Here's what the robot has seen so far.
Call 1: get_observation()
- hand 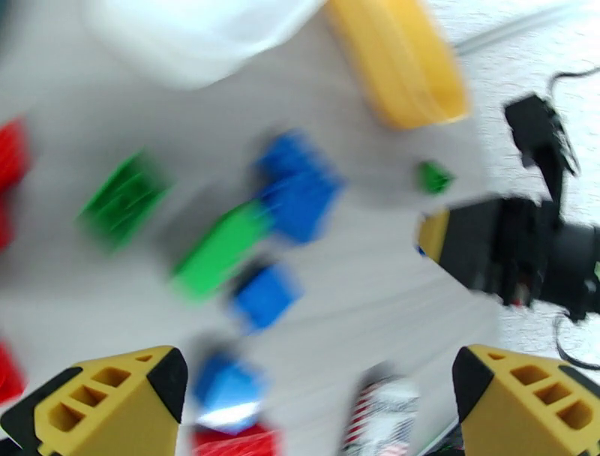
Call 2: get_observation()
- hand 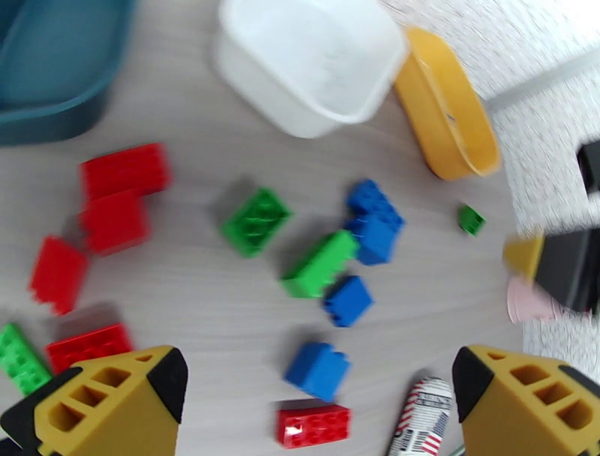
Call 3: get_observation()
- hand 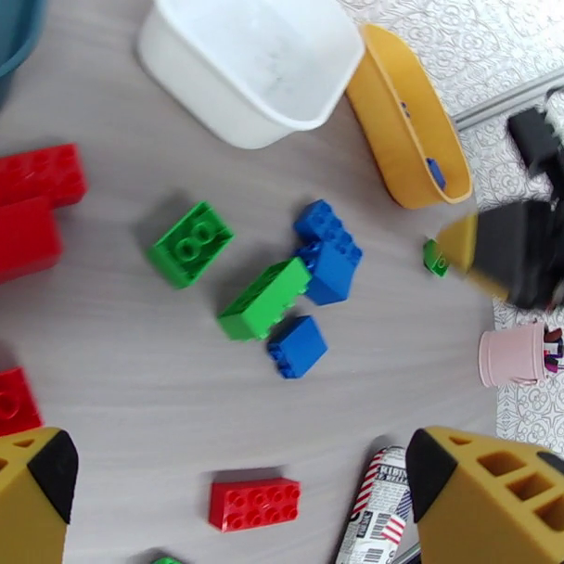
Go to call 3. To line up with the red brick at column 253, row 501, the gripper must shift right.
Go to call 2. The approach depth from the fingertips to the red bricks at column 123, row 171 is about 12 cm.
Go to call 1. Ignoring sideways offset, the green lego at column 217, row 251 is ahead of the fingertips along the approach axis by 9 cm.
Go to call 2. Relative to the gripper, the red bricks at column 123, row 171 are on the left.
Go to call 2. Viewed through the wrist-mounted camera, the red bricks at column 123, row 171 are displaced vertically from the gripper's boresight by 3 cm up.
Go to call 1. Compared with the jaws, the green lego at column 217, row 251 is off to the left.
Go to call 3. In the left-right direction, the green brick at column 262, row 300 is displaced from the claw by 2 cm to the right.
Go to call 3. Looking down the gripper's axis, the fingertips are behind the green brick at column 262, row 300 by 15 cm.
